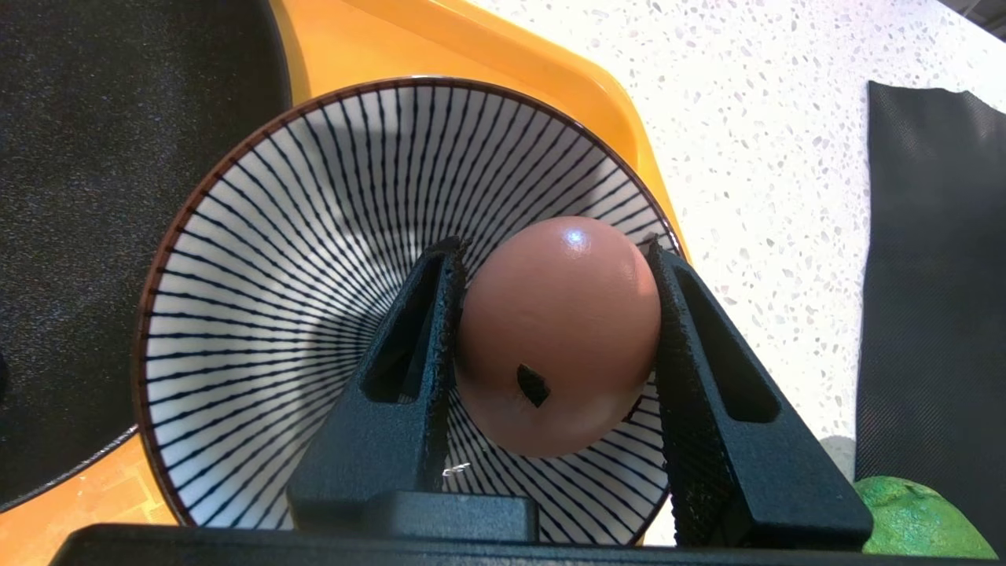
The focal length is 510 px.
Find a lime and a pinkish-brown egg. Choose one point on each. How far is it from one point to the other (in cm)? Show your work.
Lime: pixel (916, 519), depth ≈ 16.2 cm
Pinkish-brown egg: pixel (558, 337), depth ≈ 9.5 cm
Offset in the image plane ≈ 13.9 cm
Depth offset = 16.2 - 9.5 = 6.7 cm
Distance = sqrt(offset in the image plane^2 + depth offset^2) = sqrt(13.9^2 + 6.7^2) = 15.4 cm
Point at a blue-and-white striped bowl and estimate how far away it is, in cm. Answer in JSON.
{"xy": [299, 276], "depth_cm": 12.4}
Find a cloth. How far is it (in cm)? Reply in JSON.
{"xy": [935, 276], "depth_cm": 23.6}
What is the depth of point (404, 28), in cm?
16.9
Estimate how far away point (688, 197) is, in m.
0.202
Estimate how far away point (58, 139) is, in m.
0.131
